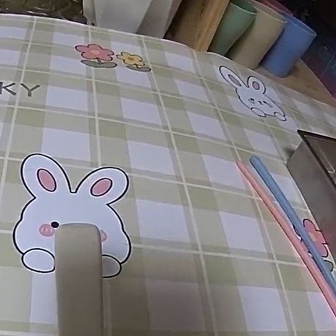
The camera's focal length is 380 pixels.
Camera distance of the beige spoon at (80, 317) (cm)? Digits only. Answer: 11.2
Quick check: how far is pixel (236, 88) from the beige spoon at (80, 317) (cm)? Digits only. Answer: 39.5
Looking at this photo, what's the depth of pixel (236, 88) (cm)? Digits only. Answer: 46.0
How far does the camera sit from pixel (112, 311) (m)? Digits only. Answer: 0.189
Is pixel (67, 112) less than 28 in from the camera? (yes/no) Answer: yes
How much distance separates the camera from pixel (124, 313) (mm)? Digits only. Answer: 192
